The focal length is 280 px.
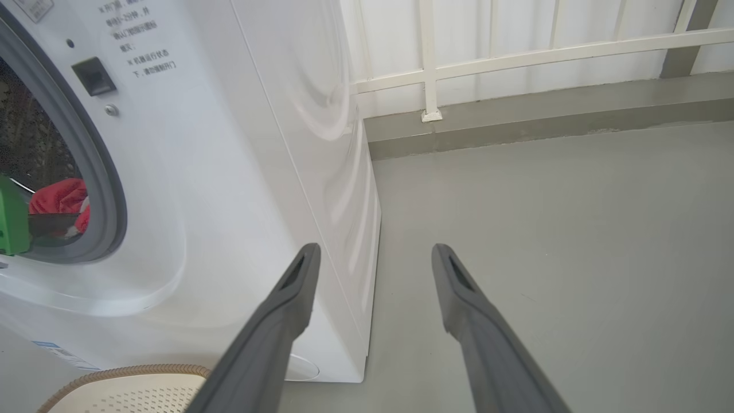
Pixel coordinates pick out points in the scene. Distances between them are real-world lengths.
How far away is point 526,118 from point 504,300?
705mm

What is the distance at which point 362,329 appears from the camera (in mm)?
446

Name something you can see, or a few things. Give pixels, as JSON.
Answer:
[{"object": "grey rubber ring", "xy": [108, 189]}]

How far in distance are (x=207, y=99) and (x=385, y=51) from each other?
1011 millimetres

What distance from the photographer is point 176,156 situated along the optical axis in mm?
197

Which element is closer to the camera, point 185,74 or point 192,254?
point 185,74

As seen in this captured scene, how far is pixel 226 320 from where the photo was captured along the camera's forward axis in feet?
1.094

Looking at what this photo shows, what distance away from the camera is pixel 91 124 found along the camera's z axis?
20.9 cm

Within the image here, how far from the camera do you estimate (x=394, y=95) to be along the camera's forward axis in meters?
1.090

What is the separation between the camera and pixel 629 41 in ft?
2.774

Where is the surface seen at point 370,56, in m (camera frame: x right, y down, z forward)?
(0.026, -0.621, 1.015)

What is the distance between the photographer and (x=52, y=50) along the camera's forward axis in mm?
176

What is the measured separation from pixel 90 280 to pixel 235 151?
1.073ft

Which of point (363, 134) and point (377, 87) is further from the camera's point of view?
point (377, 87)

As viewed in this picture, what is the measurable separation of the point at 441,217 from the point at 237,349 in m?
0.709

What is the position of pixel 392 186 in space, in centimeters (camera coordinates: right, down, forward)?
(9.2, -13.2, 89.9)

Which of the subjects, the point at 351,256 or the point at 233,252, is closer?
the point at 233,252

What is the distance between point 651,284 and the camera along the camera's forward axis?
47.6cm
